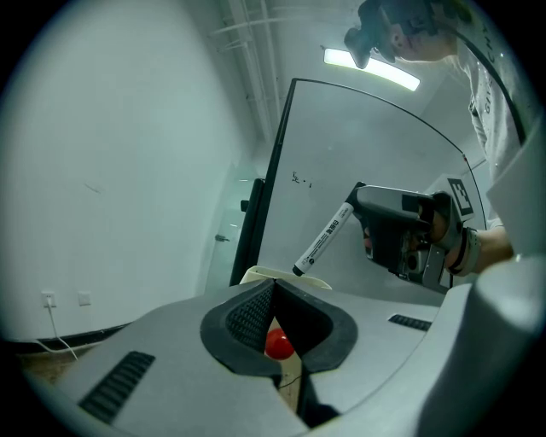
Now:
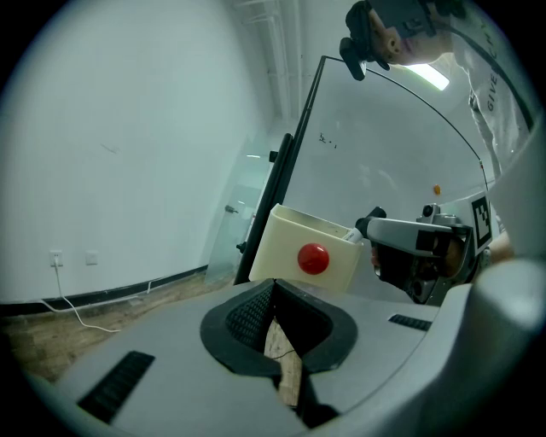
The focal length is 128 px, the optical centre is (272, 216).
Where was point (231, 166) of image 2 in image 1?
[218, 193]
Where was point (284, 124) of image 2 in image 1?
[267, 146]
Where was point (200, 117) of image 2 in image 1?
[183, 148]
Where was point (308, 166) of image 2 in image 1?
[282, 212]
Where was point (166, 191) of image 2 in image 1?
[154, 226]
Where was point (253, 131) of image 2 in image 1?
[237, 156]
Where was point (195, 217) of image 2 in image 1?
[186, 248]
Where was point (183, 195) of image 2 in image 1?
[172, 227]
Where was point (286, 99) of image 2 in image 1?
[266, 122]
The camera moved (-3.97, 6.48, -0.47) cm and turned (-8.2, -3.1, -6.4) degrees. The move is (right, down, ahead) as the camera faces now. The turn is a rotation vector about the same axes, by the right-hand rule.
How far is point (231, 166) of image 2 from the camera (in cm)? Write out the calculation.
In image 1: (218, 193)
Lens distortion: small
Corrected for the turn = (218, 193) rotated by (8.2, 3.1, 6.4) degrees = (228, 168)
Shift in x = 228 − 231 = -3 px, too small to triangulate
Estimated depth ≈ 174.8 cm
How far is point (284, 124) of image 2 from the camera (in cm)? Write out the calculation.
In image 1: (267, 146)
Lens distortion: too large to triangulate
Estimated depth ≈ 248.9 cm
